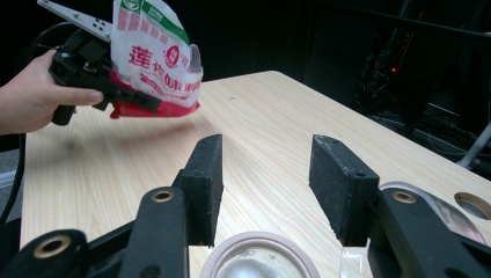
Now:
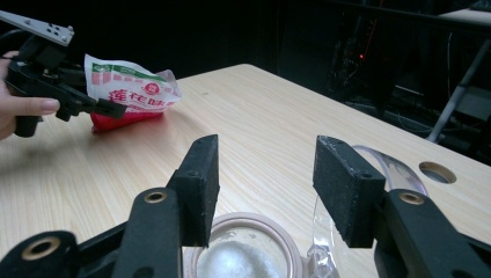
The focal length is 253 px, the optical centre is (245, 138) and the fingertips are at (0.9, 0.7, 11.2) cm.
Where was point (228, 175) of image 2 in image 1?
[249, 185]
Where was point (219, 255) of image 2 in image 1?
[237, 274]
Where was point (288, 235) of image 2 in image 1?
[308, 258]
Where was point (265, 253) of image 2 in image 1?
[284, 275]
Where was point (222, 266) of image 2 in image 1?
out of view
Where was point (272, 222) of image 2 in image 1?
[294, 246]
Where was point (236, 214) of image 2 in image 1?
[258, 234]
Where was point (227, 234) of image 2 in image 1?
[246, 252]
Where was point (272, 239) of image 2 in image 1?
[292, 263]
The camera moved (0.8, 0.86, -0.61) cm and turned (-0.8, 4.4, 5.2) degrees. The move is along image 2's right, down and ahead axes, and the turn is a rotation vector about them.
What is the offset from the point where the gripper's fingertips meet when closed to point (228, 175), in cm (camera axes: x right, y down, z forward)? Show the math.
Match in image 1: (249, 185)
Lens distortion: small
Without the rotation = (249, 185) rotated by (0.8, -4.4, -5.2) degrees = (234, 182)
Parallax in y = 182 − 175 = 7 px, too small to triangulate
Estimated depth ≈ 36.3 cm
Right of the camera = (x − centre x) × depth / focal length = (228 − 245) × 36.3 / 253 = -2.4 cm
Down from the camera = (y − centre y) × depth / focal length = (175 − 138) × 36.3 / 253 = 5.3 cm
From the fingertips = (right, down, depth) − fingertips = (-2.4, 5.3, 36.3) − (0.9, 0.7, 11.2) = (-3.3, 4.6, 25.1) cm
Between the fingers? no
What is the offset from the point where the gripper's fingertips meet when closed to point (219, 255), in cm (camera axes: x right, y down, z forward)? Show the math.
Match in image 1: (237, 274)
Lens distortion: small
Without the rotation = (237, 274) rotated by (0.8, -4.4, -5.2) degrees = (230, 271)
Parallax in y = 271 − 255 = 16 px
Pixels from centre = 271 − 138 = 133 px
Depth = (focal length × move down − pixels from centre × move ahead) / parallax = (253 × 0.86 − 133 × (-0.61)) / 16 = (217.58 − (-81.13)) / 16 = 298.71 / 16 = 18.7 cm
Right of the camera = (x − centre x) × depth / focal length = (219 − 245) × 18.7 / 253 = -1.9 cm
Down from the camera = (y − centre y) × depth / focal length = (255 − 138) × 18.7 / 253 = 8.6 cm
From the fingertips = (right, down, depth) − fingertips = (-1.9, 8.6, 18.7) − (0.9, 0.7, 11.2) = (-2.8, 7.9, 7.5) cm
Between the fingers? no
